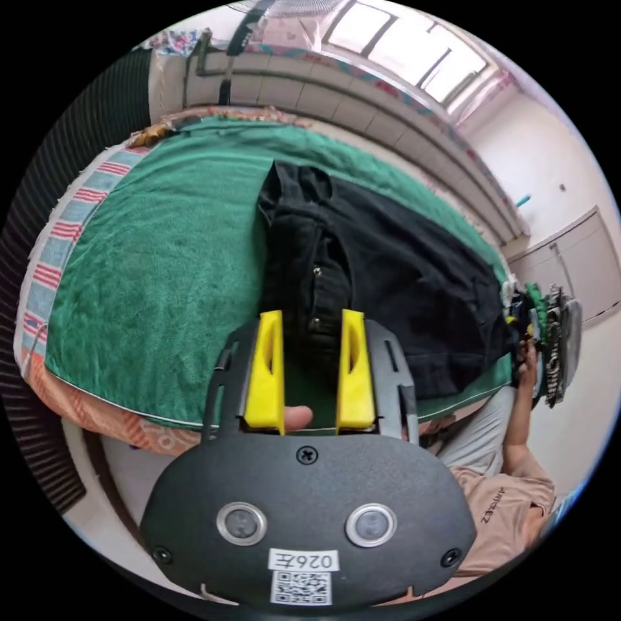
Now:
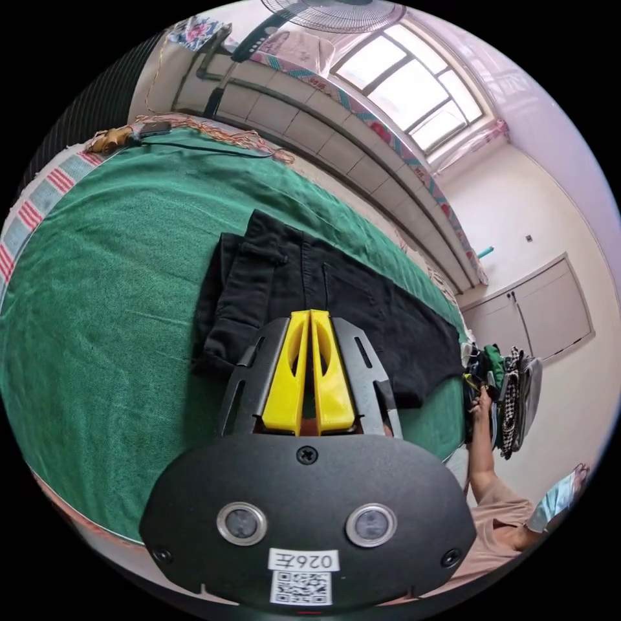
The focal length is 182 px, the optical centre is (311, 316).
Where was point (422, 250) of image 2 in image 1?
[455, 196]
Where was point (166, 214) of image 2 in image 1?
[223, 170]
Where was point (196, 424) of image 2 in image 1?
[261, 289]
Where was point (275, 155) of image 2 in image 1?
[295, 123]
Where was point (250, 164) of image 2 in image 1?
[277, 131]
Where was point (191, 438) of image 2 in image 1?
[256, 299]
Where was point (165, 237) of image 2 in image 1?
[227, 183]
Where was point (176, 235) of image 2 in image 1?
[235, 181]
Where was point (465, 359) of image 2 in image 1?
[507, 299]
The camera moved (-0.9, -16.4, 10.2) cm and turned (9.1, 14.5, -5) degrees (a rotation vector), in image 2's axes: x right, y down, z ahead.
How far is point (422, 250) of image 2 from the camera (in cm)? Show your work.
Same point in image 1: (455, 196)
Lens distortion: too large to triangulate
Estimated depth ≈ 212.2 cm
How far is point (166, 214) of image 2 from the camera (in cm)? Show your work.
Same point in image 1: (223, 170)
Lens distortion: too large to triangulate
Estimated depth ≈ 27.1 cm
